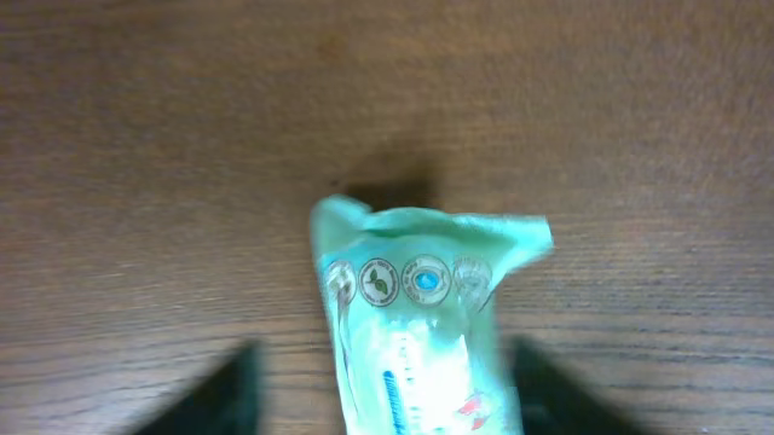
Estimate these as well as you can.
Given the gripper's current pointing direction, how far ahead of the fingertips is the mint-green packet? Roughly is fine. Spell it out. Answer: nineteen millimetres
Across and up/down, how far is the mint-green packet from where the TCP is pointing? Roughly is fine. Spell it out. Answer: seven millimetres to the right, fourteen millimetres up
